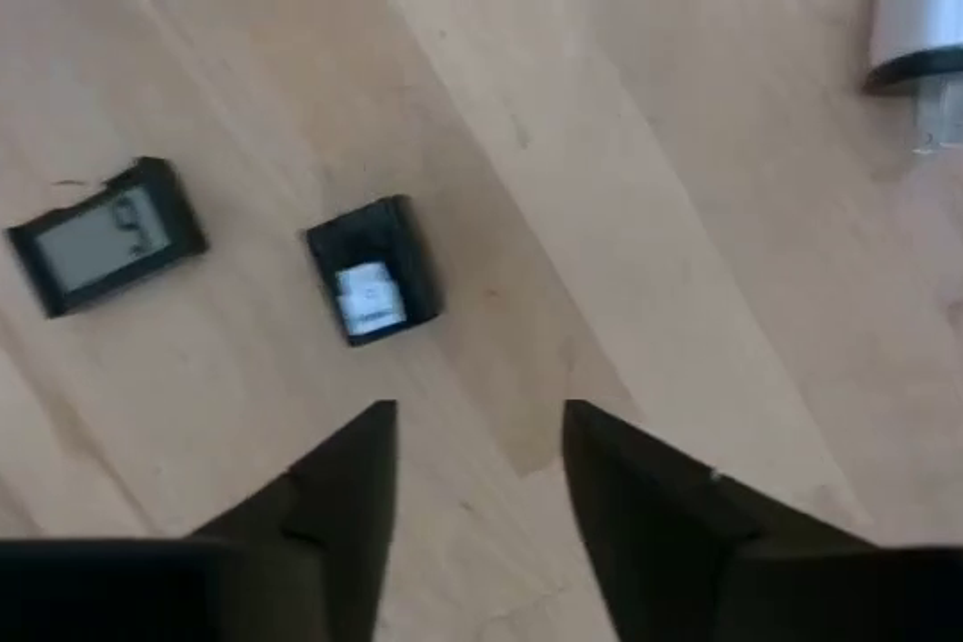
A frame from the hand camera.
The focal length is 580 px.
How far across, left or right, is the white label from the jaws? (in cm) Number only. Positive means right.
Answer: -2.6
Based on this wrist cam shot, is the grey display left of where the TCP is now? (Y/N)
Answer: Y
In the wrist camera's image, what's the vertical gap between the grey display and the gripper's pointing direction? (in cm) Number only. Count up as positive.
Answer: +1.3
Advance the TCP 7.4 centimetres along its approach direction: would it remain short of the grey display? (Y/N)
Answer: Y
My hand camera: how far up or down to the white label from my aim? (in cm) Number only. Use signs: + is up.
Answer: +1.0
